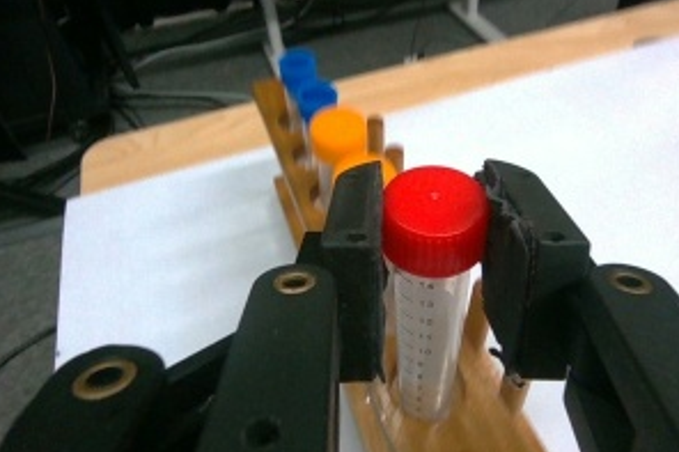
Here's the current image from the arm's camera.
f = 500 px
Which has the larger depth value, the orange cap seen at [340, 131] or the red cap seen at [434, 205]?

orange cap

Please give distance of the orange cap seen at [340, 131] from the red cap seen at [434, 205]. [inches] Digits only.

3.8

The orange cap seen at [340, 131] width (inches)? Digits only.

0.8

